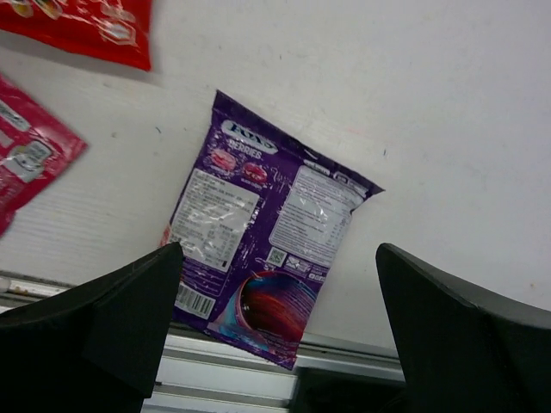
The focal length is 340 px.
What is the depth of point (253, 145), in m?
0.24
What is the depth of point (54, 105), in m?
0.23
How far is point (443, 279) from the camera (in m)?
0.10
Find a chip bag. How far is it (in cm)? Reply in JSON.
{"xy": [102, 29], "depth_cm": 21.3}
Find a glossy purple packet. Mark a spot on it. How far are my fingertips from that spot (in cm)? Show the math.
Where the fingertips would meet: pixel (279, 252), depth ≈ 14.9 cm
Glossy purple packet: pixel (261, 218), depth ≈ 23.8 cm
Forward = object depth − fingertip depth = 23.8 − 14.9 = 8.9 cm
Right of the fingertips ≈ -1.3 cm
Down from the fingertips ≈ -1.3 cm
Distance = √(forward² + right² + down²) = √(8.9² + (-1.3)² + (-1.3)²) = 9.1 cm
